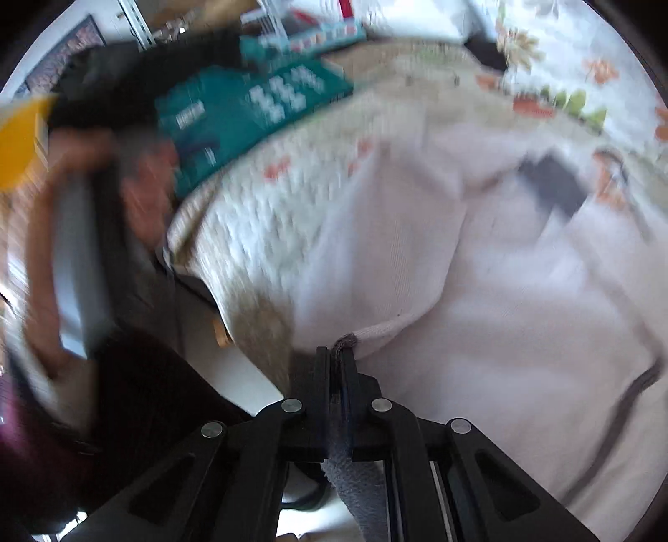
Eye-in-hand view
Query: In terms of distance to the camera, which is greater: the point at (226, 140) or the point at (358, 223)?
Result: point at (226, 140)
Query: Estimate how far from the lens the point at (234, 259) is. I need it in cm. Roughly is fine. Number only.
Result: 23
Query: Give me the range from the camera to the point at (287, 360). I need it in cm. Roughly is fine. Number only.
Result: 17
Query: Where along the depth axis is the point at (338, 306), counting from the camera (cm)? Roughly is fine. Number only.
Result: 14
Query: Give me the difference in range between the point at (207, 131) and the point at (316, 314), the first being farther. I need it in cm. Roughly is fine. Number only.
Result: 18
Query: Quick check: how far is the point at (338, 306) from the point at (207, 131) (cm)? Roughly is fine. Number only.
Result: 38
